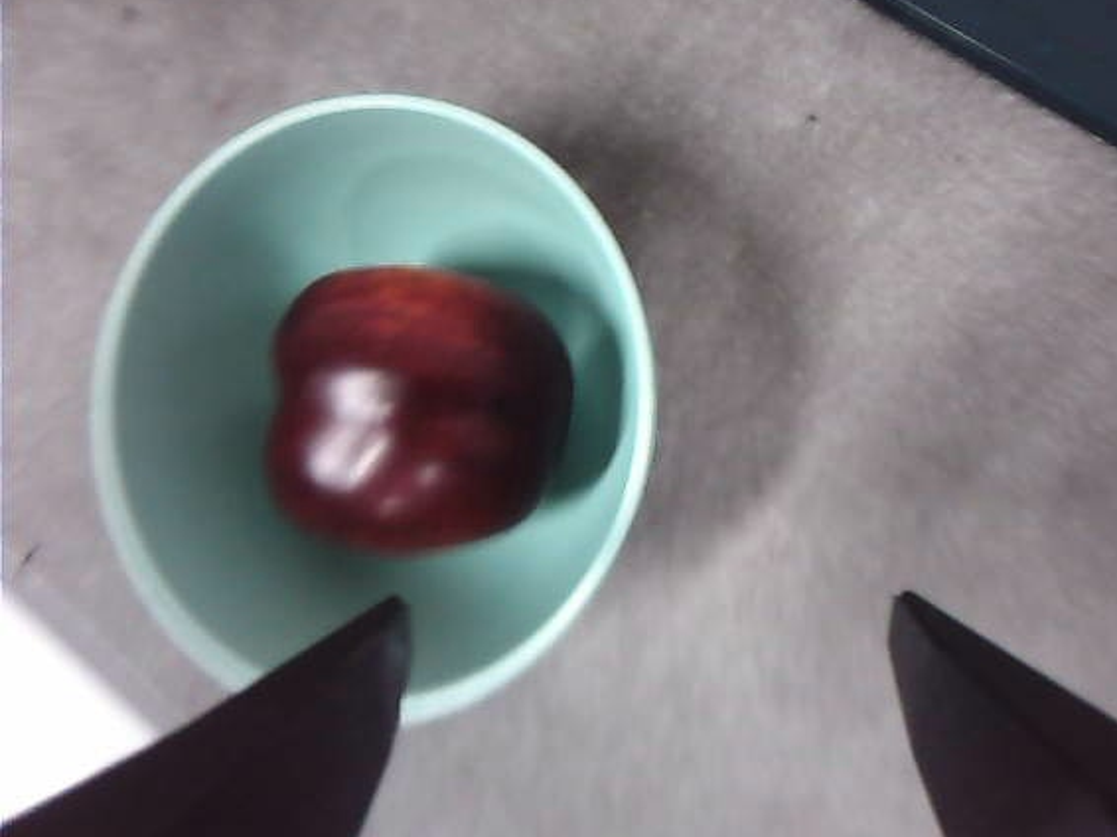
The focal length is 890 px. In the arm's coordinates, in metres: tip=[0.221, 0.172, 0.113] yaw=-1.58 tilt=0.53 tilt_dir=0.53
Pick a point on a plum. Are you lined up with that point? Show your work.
Plum: pixel (419, 409)
Going straight down, the gripper lands at: (757, 568)
Offset right in the picture ~ -0.056 m
Offset up in the picture ~ 0.032 m
Picture right, in the arm's axes = (cos(yaw), sin(yaw)) = (cos(-1.58), sin(-1.58)) = (-0.009, -1.000)
Picture up, in the arm's axes = (-sin(yaw), cos(yaw)) = (1.000, -0.009)
Move = offset right * picture right + offset up * picture up = -0.056 * (-0.009, -1.000) + 0.032 * (1.000, -0.009) = (0.033, 0.056) m
Goal = tip + move = (0.221, 0.172) + (0.033, 0.056) = (0.254, 0.228) m
Length of the move = sqrt(0.033**2 + 0.056**2) = 0.065 m
Lined up (within 0.02 m)? 0.065 >= 0.02, so no
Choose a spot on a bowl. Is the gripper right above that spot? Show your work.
Bowl: pixel (220, 237)
Going straight down, the gripper lands at: (757, 568)
Offset right in the picture ~ -0.111 m
Offset up in the picture ~ 0.072 m
Picture right, in the arm's axes = (cos(yaw), sin(yaw)) = (cos(-1.58), sin(-1.58)) = (-0.009, -1.000)
Picture up, in the arm's axes = (-sin(yaw), cos(yaw)) = (1.000, -0.009)
Move = offset right * picture right + offset up * picture up = -0.111 * (-0.009, -1.000) + 0.072 * (1.000, -0.009) = (0.073, 0.110) m
Goal = tip + move = (0.221, 0.172) + (0.073, 0.110) = (0.294, 0.282) m
Length of the move = sqrt(0.073**2 + 0.110**2) = 0.132 m
Lined up (within 0.02 m)? 0.132 >= 0.02, so no
